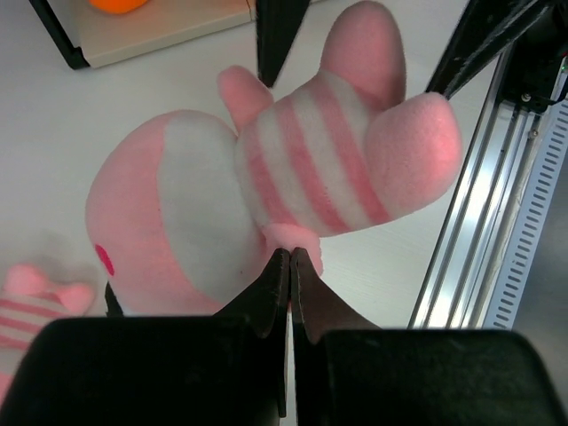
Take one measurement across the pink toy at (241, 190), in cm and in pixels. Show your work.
True size ≈ 15.6 cm
Edges: (108, 274), (405, 88)
Size in pixels = sqrt((405 - 108)^2 + (274 - 88)^2) = 350 px
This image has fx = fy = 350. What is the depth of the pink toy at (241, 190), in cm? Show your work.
Distance from the camera = focal length * true size / size in pixels = 350 * 15.6 / 350 = 15.6 cm
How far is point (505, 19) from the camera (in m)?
0.109
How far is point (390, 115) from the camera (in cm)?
12.7
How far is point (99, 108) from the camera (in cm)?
47.2
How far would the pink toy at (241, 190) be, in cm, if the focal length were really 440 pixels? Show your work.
Distance from the camera = focal length * true size / size in pixels = 440 * 15.6 / 350 = 19.6 cm
